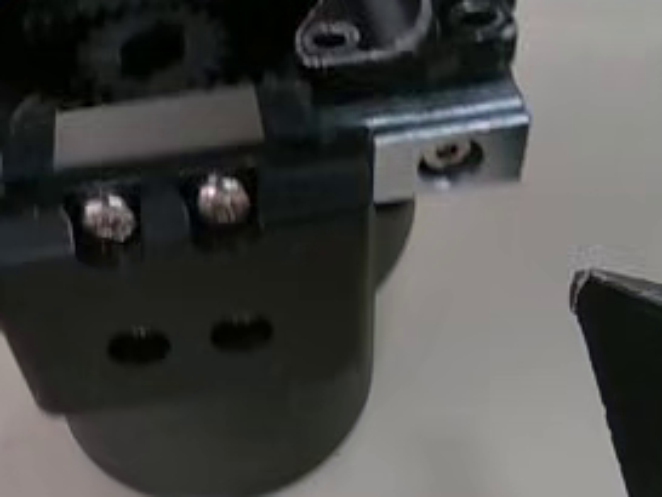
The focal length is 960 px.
From the look of it, point (437, 440) is fourteen centimetres from the camera.
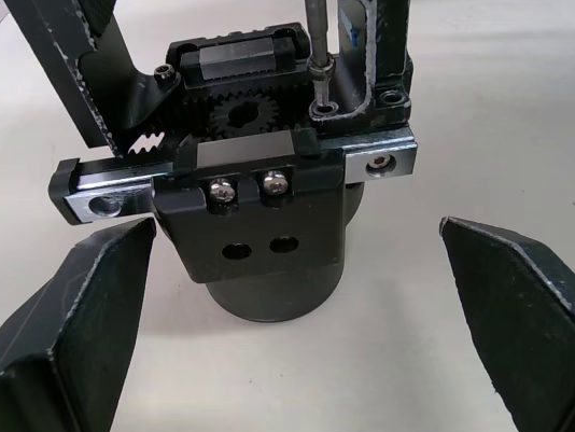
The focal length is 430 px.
From the look of it, point (182, 186) is eight centimetres from the camera.
